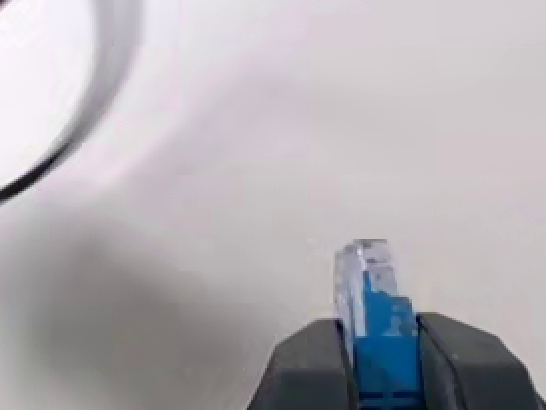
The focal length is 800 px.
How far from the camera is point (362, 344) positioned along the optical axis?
0.086 metres

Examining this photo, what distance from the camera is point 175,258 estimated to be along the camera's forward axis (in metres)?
0.279

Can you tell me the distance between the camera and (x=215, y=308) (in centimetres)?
25.1

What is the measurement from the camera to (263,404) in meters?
0.073

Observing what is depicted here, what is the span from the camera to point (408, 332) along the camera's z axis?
3.49 inches

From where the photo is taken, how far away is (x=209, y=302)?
0.254 m

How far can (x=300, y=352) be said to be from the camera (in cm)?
8.2
